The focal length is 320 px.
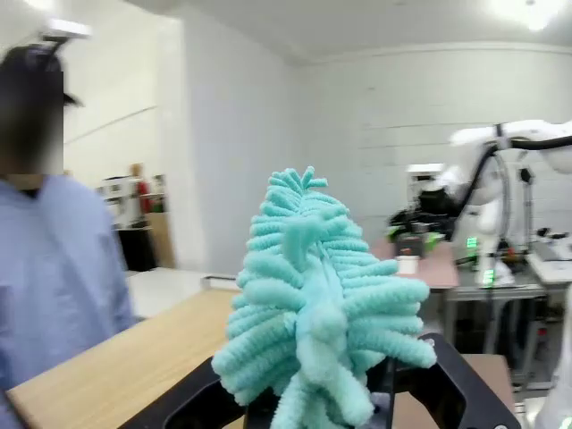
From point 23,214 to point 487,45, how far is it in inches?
142.93

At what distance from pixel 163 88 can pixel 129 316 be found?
1590 millimetres

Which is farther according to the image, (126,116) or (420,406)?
(126,116)

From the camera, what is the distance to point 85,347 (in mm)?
514

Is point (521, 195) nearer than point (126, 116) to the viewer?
Yes

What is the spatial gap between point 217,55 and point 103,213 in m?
1.78

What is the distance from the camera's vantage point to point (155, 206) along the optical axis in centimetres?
212.0

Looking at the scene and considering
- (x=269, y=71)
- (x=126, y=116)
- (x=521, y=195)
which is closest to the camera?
(x=521, y=195)

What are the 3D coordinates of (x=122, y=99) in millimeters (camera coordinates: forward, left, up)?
(3736, 2325, 1793)

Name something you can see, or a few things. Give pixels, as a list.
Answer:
- duster (314, 295)
- top board (108, 370)

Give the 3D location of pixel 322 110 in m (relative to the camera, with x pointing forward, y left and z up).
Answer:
(3.180, -0.304, 1.251)

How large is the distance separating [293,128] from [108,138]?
2.78 metres

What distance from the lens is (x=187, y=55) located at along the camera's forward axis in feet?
5.58

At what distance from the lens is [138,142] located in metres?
3.77

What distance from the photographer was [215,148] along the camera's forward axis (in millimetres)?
2011

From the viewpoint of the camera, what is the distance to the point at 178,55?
168.9 cm

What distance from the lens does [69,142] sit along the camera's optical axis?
438.2cm

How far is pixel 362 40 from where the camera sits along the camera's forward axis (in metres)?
2.65
